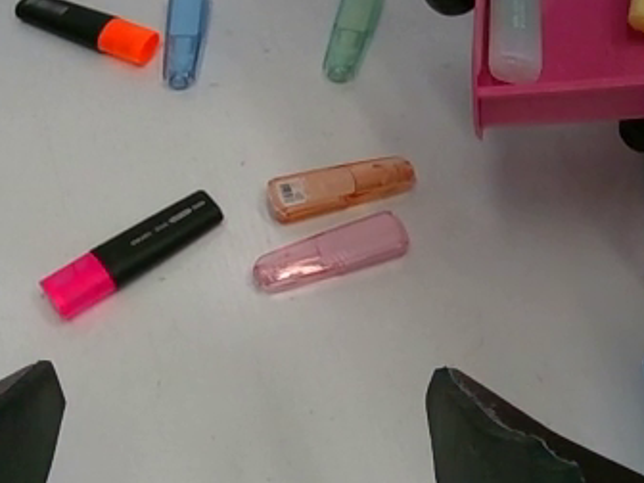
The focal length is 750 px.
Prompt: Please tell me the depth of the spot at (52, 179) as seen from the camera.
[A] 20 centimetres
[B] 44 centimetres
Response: B

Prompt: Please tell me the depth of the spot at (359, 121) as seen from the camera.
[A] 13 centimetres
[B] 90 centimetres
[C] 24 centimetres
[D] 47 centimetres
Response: D

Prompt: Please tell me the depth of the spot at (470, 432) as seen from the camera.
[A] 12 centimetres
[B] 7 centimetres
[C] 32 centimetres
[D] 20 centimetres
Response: A

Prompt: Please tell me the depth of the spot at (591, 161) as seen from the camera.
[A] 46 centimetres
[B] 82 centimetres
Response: A

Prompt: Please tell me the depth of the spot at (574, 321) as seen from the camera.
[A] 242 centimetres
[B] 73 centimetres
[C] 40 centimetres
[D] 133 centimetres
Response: C

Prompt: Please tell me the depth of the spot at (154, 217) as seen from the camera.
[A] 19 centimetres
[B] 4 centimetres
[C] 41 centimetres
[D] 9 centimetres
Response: C

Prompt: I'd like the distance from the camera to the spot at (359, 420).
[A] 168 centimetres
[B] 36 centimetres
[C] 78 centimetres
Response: B

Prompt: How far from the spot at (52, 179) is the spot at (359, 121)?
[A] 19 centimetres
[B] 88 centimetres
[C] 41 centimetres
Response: A

